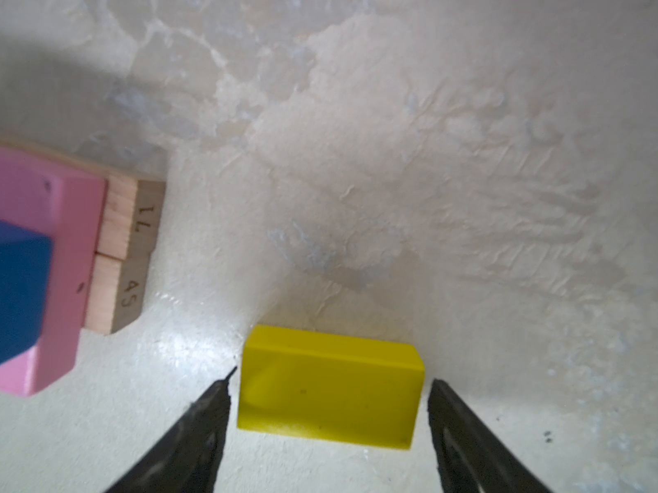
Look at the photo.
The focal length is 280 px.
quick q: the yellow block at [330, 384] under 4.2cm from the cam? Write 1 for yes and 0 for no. 0
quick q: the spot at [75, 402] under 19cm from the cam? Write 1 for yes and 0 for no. 1
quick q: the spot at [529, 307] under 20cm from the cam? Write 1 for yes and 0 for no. 1
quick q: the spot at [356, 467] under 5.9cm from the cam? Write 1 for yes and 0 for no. 0
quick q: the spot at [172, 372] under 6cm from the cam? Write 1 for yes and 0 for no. 0
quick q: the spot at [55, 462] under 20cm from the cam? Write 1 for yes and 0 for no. 1
